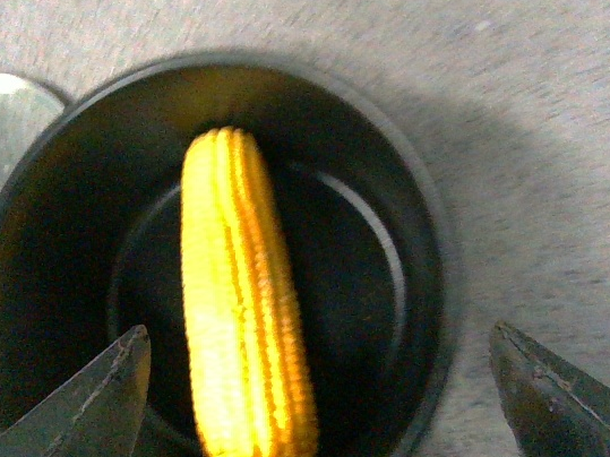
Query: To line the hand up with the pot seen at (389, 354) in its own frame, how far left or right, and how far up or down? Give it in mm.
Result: It's 41 mm right and 80 mm down in the gripper's frame.
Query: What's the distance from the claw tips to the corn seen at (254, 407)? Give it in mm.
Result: It's 89 mm.
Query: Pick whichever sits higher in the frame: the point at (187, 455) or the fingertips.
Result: In the frame, the fingertips appear higher than the point at (187, 455).
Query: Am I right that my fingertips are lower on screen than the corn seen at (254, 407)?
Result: No.
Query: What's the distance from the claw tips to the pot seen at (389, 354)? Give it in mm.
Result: It's 117 mm.
